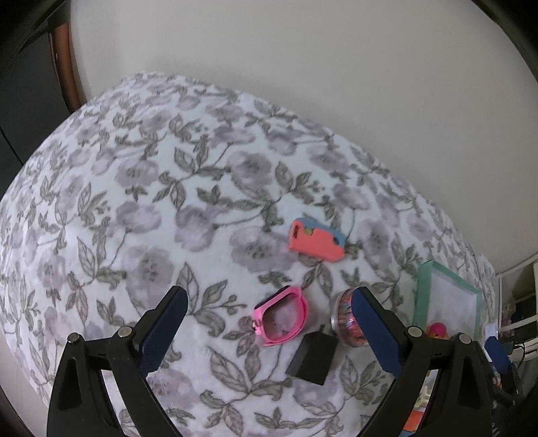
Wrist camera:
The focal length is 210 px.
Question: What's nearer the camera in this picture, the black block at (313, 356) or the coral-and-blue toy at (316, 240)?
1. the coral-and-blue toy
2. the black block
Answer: 2. the black block

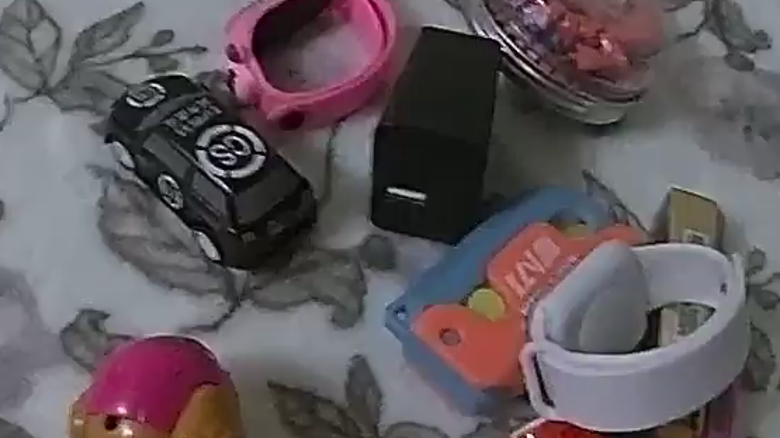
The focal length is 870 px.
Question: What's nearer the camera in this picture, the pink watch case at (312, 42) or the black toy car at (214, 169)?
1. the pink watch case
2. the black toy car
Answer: 2. the black toy car

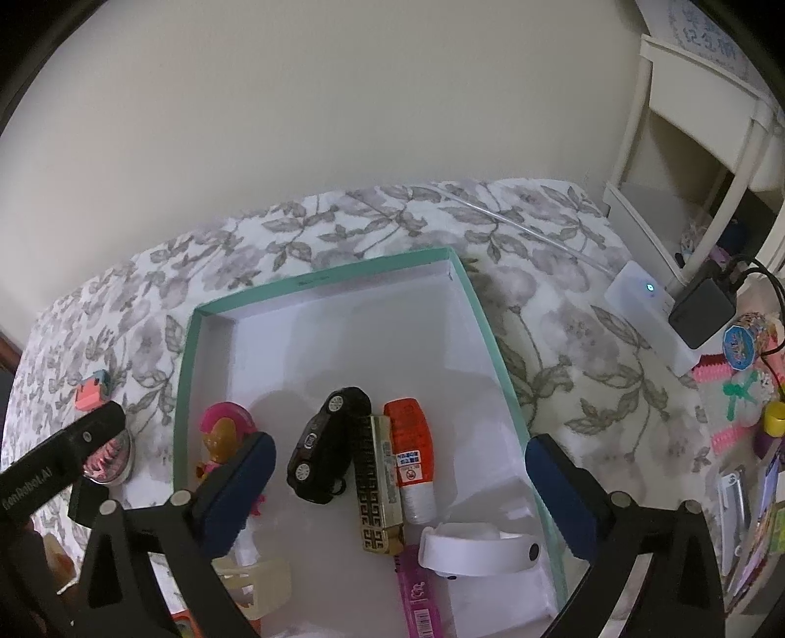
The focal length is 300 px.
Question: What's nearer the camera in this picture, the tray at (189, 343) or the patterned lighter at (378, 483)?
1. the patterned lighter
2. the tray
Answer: 1. the patterned lighter

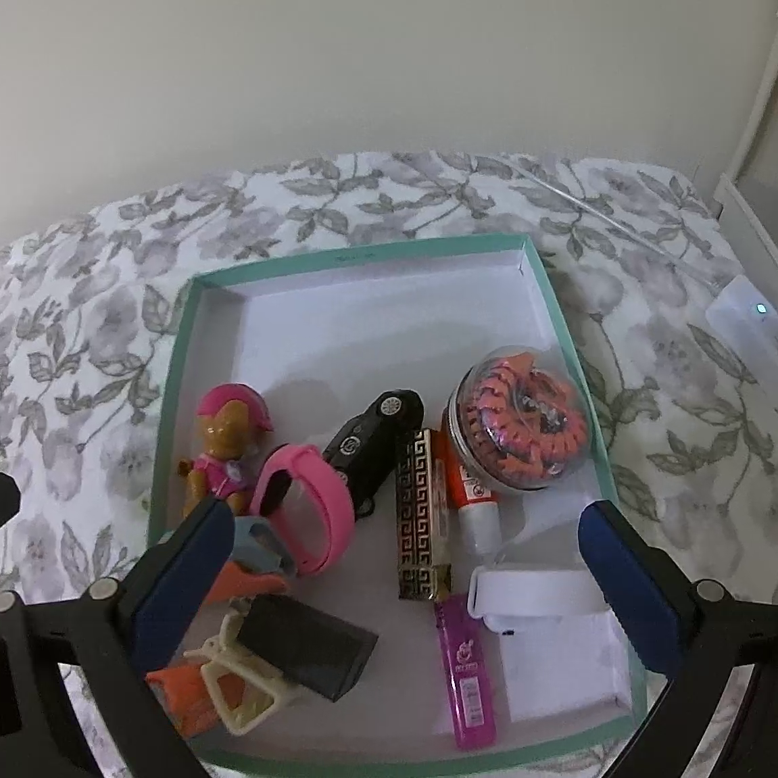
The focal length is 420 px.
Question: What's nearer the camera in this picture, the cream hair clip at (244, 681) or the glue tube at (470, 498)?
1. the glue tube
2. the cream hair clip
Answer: 2. the cream hair clip

